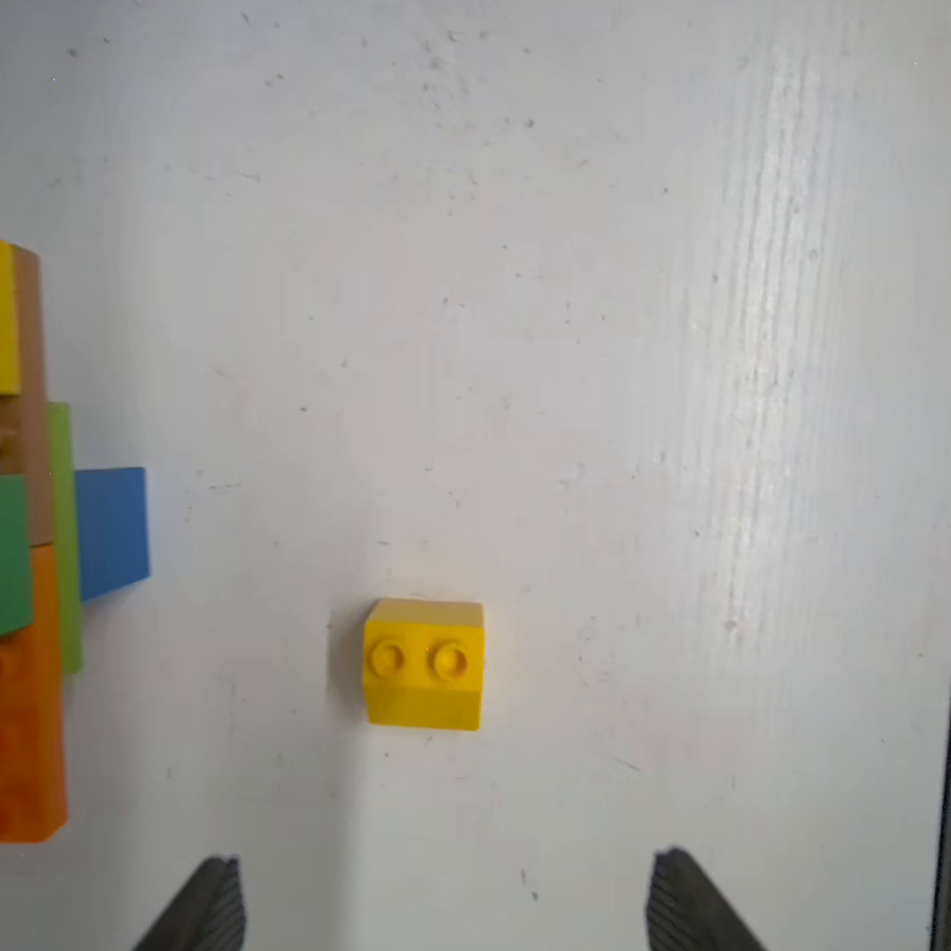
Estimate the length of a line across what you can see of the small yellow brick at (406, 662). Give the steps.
Actual size ≈ 3.2 cm
Endpoints: (361, 660), (485, 668)
Size in the image = √((485 - 361)² + (668 - 660)²) = 124 px
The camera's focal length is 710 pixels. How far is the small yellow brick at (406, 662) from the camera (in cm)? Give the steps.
Depth = focal length · actual size / size in the image = 710 · 3.2 / 124 = 18.3 cm
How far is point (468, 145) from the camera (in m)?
0.206
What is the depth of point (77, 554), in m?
0.178
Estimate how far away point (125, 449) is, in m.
0.217
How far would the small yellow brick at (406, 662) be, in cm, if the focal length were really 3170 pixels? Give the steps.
Depth = focal length · actual size / size in the image = 3170 · 3.2 / 124 = 81.8 cm
